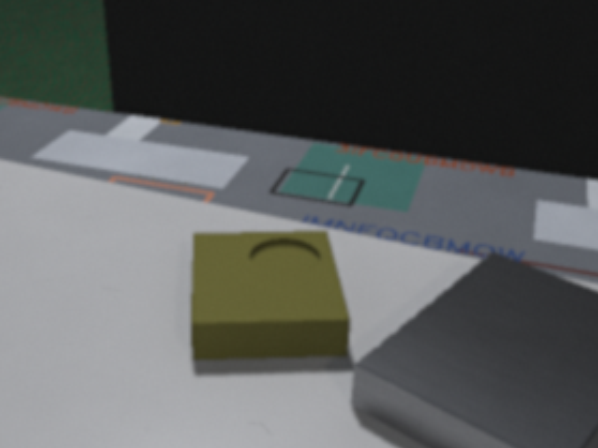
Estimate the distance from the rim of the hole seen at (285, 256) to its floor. 3 millimeters
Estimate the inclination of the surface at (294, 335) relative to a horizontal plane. 90°
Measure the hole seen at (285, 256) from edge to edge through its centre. 30 millimeters
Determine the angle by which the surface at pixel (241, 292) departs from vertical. 90°
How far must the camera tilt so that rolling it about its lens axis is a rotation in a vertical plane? 29°
